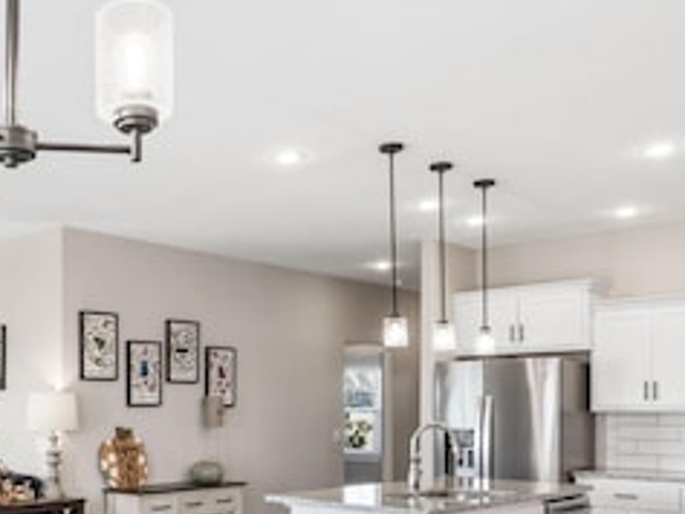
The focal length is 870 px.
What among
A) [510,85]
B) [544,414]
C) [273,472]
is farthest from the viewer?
[273,472]

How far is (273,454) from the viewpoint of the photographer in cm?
779

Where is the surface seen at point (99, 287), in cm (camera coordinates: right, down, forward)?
(-180, 21, 634)

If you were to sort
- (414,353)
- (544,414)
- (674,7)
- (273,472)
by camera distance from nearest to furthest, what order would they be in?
(674,7), (544,414), (273,472), (414,353)

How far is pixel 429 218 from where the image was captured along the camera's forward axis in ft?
21.2

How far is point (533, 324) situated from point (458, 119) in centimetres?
286

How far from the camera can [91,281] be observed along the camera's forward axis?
627 cm

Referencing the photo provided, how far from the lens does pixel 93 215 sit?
5904 mm

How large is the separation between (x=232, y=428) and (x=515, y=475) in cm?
230

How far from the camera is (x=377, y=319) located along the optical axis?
31.5 ft

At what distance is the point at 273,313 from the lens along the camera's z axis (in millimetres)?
8034

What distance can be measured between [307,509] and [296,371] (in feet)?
13.4

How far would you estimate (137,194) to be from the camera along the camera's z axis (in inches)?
214

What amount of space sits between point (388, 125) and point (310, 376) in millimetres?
4333

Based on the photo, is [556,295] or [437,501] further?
[556,295]

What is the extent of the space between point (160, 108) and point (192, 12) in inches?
58.4

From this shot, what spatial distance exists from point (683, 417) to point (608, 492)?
824 mm

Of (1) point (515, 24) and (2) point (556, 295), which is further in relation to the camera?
(2) point (556, 295)

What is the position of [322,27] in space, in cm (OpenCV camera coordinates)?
(-10, -79, 332)

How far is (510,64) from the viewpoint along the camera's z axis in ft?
12.6

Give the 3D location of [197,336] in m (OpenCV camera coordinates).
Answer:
(-1.20, 0.65, 7.15)

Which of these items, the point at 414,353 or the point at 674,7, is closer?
the point at 674,7

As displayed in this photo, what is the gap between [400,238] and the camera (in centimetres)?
713
